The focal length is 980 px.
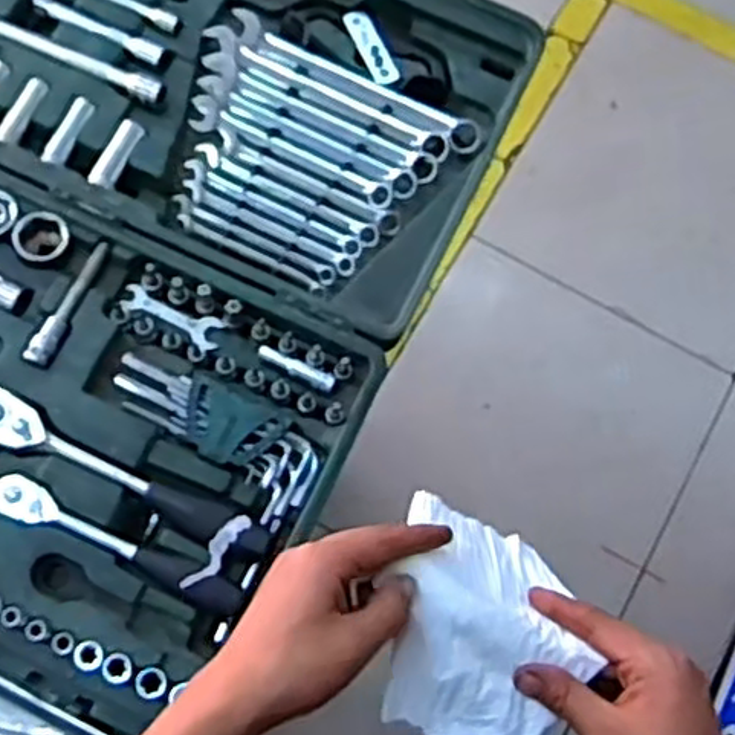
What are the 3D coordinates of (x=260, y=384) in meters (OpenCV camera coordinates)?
(-0.084, 0.014, 0.762)

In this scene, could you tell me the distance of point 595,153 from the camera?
6.240 feet

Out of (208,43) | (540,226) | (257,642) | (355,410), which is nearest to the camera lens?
(257,642)

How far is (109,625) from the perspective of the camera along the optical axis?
66.9cm

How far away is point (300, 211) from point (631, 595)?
1063 millimetres

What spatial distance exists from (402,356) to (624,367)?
1.289 feet

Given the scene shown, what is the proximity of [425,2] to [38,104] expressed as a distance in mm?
352

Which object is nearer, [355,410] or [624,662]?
[624,662]

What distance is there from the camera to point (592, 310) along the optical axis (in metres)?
1.793

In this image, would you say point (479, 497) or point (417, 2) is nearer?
point (417, 2)

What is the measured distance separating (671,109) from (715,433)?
62.7 cm

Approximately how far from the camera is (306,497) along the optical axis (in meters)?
0.732

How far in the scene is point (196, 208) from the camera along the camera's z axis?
815mm

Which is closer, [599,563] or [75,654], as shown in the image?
[75,654]

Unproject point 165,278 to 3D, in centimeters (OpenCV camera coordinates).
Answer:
(-16.2, -7.0, 77.7)

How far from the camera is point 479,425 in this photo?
1.710 m

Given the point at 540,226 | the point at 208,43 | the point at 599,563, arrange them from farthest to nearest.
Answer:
the point at 540,226
the point at 599,563
the point at 208,43

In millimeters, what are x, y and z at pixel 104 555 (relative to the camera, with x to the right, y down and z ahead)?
(-192, 137, 691)

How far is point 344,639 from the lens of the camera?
468 mm

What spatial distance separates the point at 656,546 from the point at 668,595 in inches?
3.25

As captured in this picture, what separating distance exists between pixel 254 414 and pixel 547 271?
1.180 meters

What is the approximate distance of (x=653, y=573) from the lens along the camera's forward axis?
5.385 feet

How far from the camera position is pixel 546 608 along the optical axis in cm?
53.5
